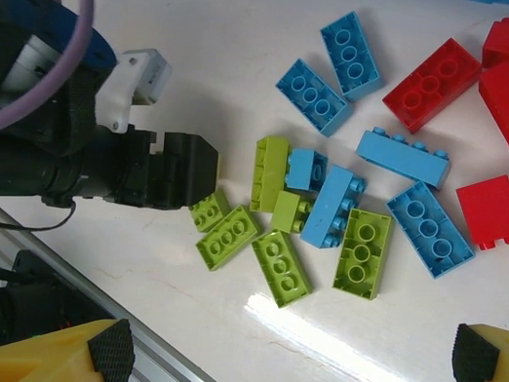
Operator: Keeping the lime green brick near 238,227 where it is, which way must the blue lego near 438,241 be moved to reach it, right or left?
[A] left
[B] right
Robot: A
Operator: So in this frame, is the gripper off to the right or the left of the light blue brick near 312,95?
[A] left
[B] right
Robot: A
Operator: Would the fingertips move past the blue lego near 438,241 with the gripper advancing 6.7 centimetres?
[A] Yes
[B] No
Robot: B
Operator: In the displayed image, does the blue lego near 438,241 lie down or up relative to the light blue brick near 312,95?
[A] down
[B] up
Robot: A
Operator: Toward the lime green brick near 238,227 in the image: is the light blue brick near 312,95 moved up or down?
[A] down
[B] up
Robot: A
